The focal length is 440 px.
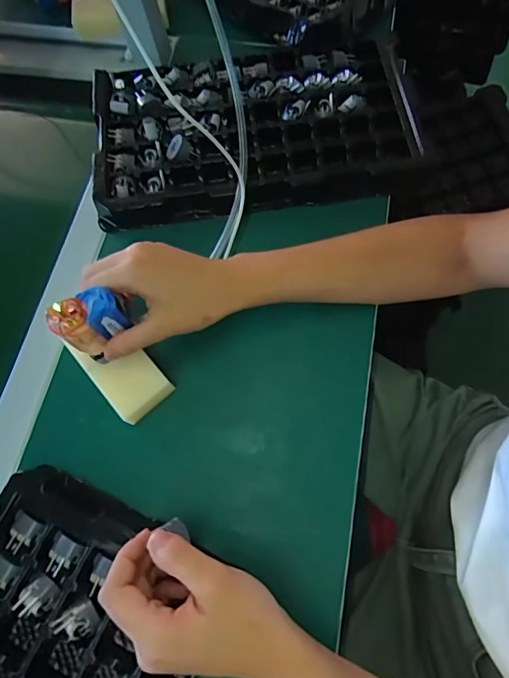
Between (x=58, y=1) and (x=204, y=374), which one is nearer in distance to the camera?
(x=204, y=374)

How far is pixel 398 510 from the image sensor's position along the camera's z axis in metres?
0.531

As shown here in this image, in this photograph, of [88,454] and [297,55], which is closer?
[88,454]

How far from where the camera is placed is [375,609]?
1.626ft

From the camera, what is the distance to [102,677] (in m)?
0.351

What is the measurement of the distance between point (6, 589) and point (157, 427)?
0.160 meters

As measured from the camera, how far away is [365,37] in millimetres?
523

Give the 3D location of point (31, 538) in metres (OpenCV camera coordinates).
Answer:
(-0.178, 0.159, 0.369)

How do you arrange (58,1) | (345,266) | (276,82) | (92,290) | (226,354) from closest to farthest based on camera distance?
1. (92,290)
2. (345,266)
3. (226,354)
4. (276,82)
5. (58,1)

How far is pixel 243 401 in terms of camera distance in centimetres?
40.6

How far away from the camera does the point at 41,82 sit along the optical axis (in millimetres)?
628

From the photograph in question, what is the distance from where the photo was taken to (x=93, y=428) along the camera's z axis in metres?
0.412

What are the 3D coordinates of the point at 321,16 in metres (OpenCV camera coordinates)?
(0.082, -0.395, 0.522)

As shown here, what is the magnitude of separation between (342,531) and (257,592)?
4.02 inches

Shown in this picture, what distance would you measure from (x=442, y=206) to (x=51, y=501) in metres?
0.569

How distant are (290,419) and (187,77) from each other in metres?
0.416

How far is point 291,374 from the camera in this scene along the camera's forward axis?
41.1 centimetres

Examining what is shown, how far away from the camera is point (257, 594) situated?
0.980 ft

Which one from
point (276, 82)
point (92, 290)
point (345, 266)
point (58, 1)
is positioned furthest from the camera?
point (58, 1)

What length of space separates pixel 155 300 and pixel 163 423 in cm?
12.0

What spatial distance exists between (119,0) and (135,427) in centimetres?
46.6

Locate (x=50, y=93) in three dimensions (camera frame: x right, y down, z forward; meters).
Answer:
(-0.285, -0.345, 0.621)

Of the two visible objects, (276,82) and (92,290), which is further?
(276,82)
